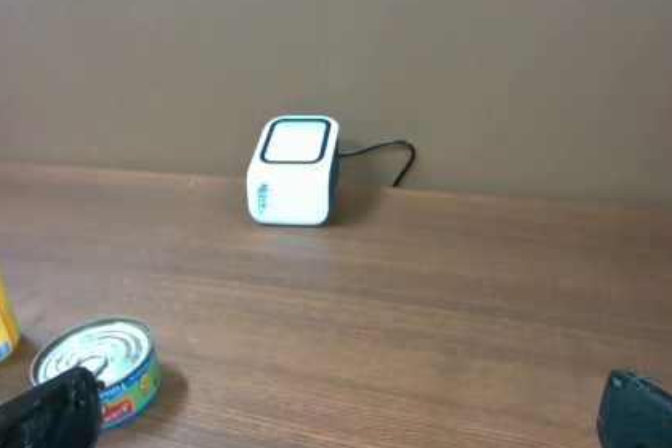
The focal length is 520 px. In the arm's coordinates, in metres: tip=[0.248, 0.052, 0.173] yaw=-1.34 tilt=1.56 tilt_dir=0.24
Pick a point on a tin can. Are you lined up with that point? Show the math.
Tin can: at (106, 347)
Where the gripper would land if lowered vertically: below the image
Offset right in the image ~ -0.168 m
Offset up in the image ~ 0.195 m
Image right, in the arm's axes = (cos(yaw), sin(yaw)) = (cos(-1.34), sin(-1.34)) = (0.229, -0.973)
Image up, in the arm's axes = (-sin(yaw), cos(yaw)) = (0.973, 0.229)
Move = offset right * image right + offset up * image up = -0.168 * (0.229, -0.973) + 0.195 * (0.973, 0.229) = (0.151, 0.208) m
Target = tip + move = (0.248, 0.052) + (0.151, 0.208) = (0.399, 0.260) m
Distance to move = sqrt(0.151**2 + 0.208**2) = 0.257 m
Lined up (within 0.02 m)? 0.257 >= 0.02, so no
